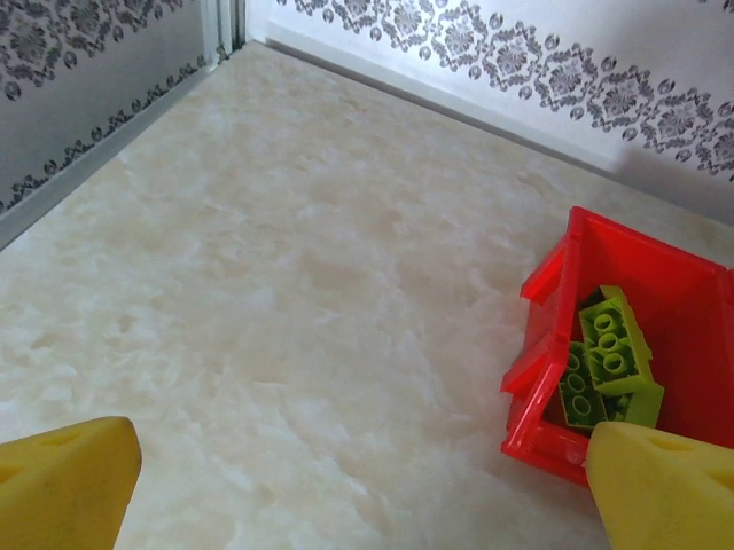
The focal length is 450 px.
Please tell me the depth of the lime green lego at pixel <582, 401> as seen from the camera. (Unit: inches) Format: JSON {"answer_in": 12}
Should the hand be moved left or right to match up with the lime green lego at pixel <582, 401>? Format: JSON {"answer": "right"}
